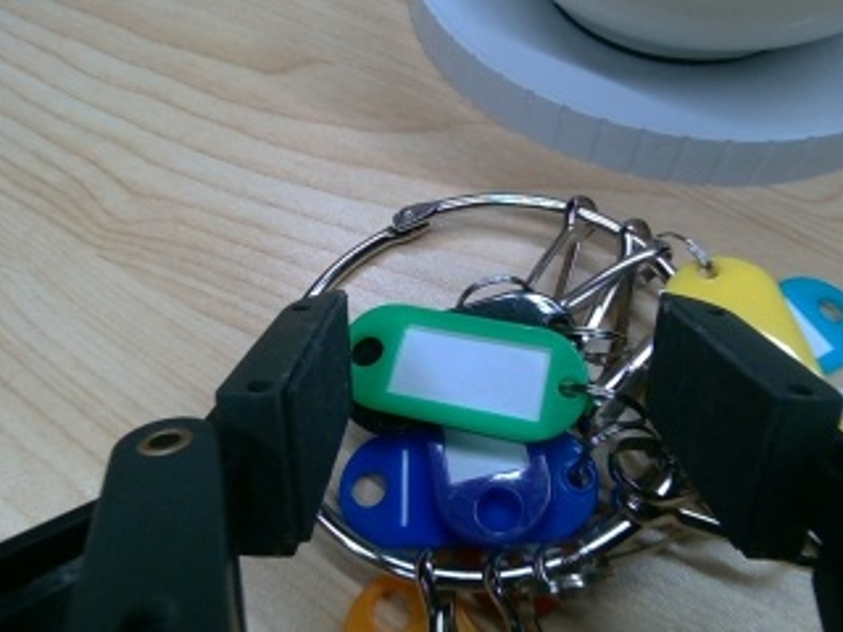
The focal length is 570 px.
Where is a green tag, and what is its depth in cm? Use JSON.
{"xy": [486, 375], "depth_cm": 10.5}
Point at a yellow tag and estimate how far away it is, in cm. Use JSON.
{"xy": [741, 288], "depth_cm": 10.8}
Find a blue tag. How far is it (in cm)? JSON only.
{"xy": [825, 309], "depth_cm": 12.7}
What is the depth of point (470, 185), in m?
0.148
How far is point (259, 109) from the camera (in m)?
0.162
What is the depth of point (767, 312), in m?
0.104
